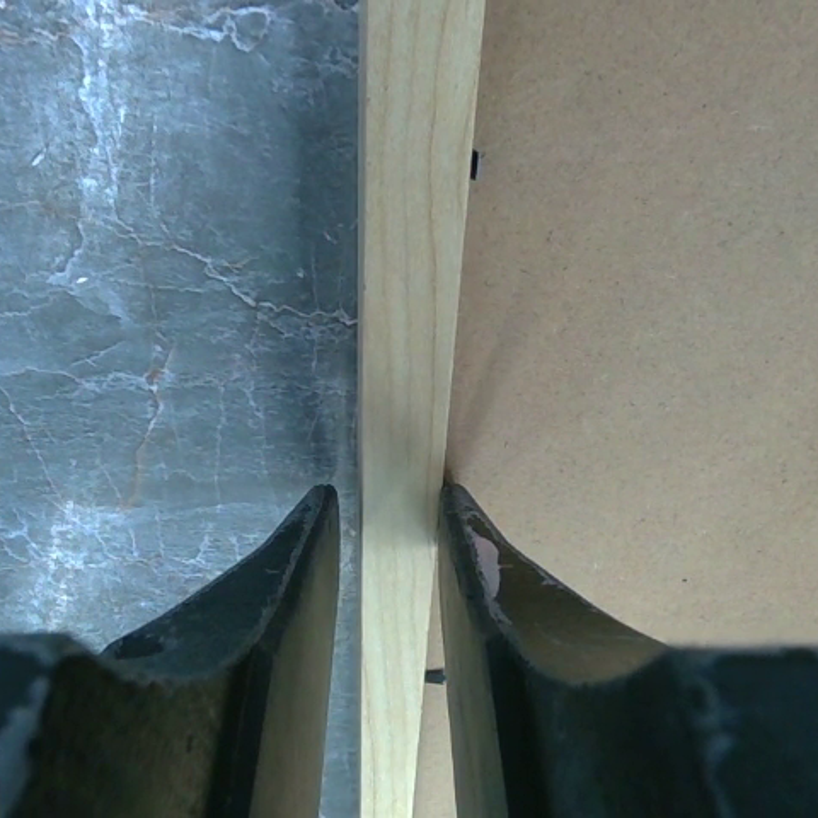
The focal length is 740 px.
Q1. Looking at this frame, how far are the fingertips from the wood strip at pixel (406, 67)? Roughly is fine. Answer in a sentence.
A1. The gap between the jaw tips and the wood strip at pixel (406, 67) is about 8cm.

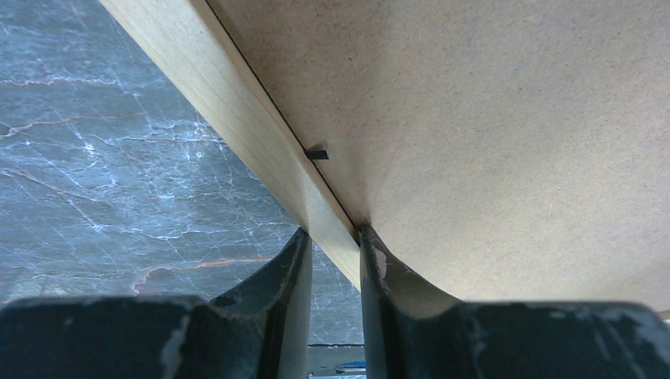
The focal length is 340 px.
Q2. Looking at this frame, how far are the fingertips from the brown backing board at pixel (482, 106)? Roughly is fine. Answer in a sentence.
A2. The gap between the jaw tips and the brown backing board at pixel (482, 106) is about 8cm.

